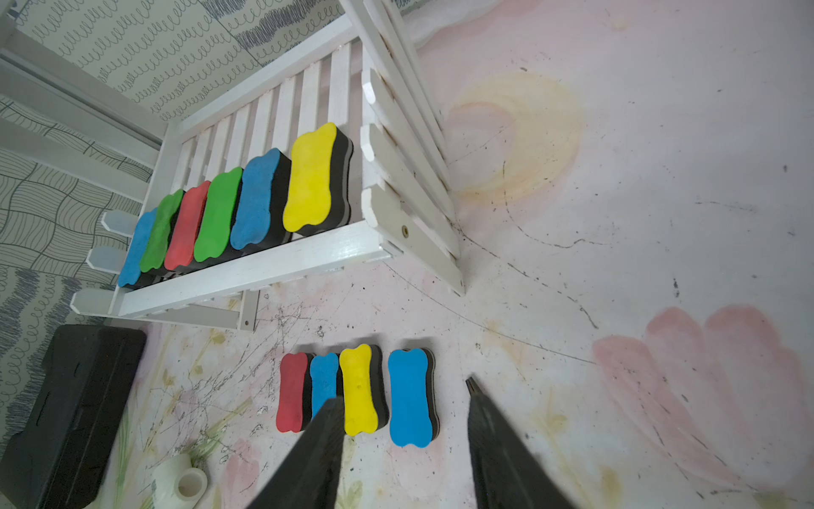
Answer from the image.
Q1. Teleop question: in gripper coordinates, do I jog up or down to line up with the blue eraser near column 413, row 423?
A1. Down

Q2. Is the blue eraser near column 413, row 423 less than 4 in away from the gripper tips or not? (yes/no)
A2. No

